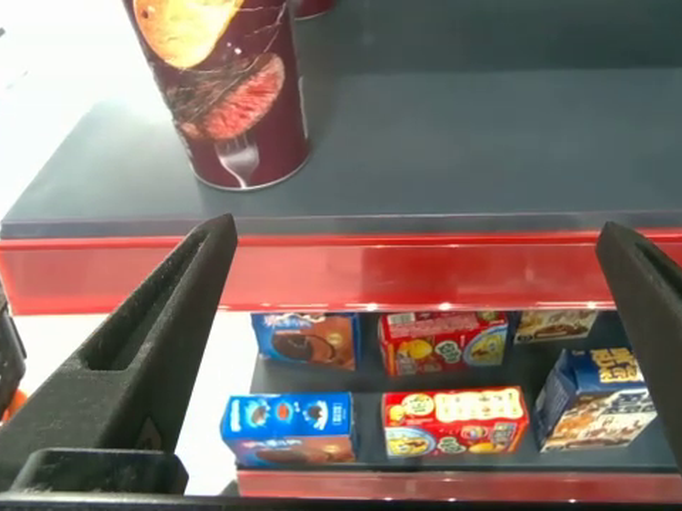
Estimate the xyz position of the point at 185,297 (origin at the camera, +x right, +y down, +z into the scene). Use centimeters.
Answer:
(-3.2, 0.9, 9.9)

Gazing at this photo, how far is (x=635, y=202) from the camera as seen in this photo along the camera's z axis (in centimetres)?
21.2

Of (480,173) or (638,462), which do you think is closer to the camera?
(480,173)

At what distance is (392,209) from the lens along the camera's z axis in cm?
22.3

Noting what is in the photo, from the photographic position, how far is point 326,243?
0.222 m

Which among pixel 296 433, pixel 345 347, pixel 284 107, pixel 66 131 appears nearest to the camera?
pixel 284 107

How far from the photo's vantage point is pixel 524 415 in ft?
1.561

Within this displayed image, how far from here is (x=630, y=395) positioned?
41.9 centimetres

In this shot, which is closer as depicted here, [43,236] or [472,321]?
[43,236]

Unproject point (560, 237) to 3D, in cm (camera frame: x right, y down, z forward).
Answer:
(10.2, -0.8, 20.7)

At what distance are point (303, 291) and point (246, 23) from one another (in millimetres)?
121

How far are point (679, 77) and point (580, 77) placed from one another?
63 mm

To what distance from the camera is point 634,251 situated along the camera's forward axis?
0.105 meters

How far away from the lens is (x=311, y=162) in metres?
0.253

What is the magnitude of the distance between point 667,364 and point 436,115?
211mm

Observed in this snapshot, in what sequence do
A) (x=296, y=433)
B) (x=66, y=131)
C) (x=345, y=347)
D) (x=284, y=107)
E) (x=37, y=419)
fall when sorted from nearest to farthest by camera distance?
(x=37, y=419), (x=284, y=107), (x=66, y=131), (x=296, y=433), (x=345, y=347)

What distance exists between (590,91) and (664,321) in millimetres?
235

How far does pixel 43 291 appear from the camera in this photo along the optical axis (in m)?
0.249

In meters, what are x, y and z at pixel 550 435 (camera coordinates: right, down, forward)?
(0.231, 0.198, 0.489)

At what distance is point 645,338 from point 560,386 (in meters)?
0.402

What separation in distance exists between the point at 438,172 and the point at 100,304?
0.617 feet

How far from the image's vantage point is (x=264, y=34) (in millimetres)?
198

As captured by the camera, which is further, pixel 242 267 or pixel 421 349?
pixel 421 349
